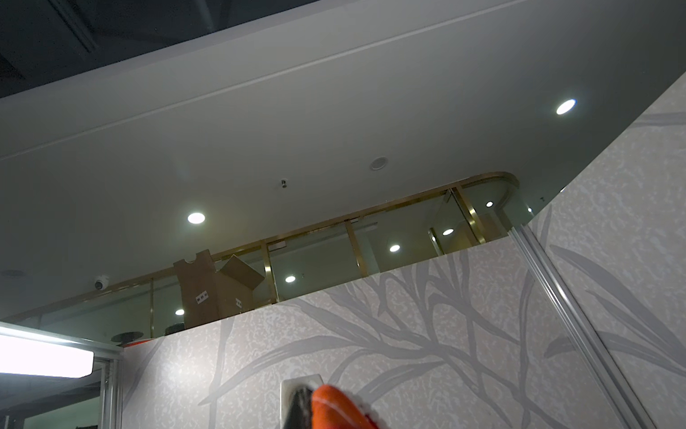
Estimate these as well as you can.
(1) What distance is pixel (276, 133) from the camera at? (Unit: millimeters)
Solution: Pixel (276, 133) sits about 1734 millimeters away.
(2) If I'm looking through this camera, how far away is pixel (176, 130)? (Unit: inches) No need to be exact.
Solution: 59 inches or so.
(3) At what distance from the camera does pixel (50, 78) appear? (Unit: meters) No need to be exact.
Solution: Close to 1.36 meters.
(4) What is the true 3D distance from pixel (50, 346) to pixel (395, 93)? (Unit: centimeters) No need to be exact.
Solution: They're about 177 centimeters apart.
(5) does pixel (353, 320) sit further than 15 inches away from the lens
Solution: Yes.
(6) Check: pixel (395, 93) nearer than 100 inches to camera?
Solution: Yes.
